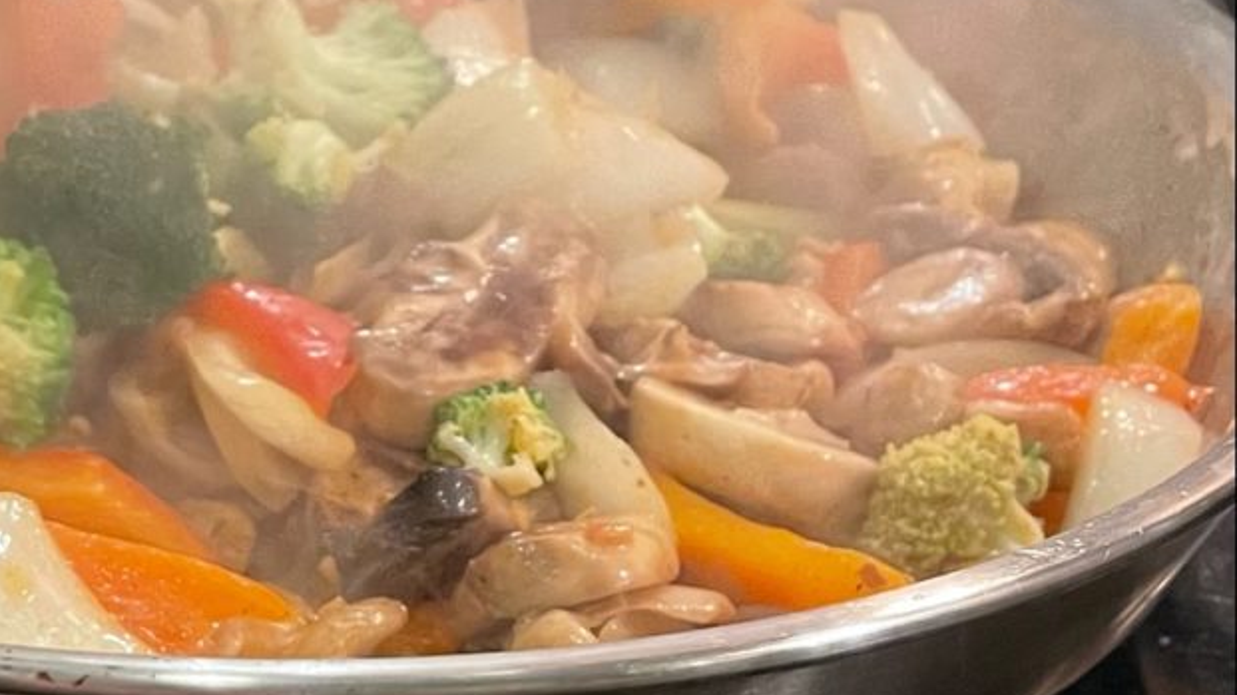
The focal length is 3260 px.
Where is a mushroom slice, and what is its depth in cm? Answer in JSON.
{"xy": [751, 459], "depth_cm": 46.3}
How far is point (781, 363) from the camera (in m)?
0.494
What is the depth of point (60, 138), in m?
0.487
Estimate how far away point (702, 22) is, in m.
0.570
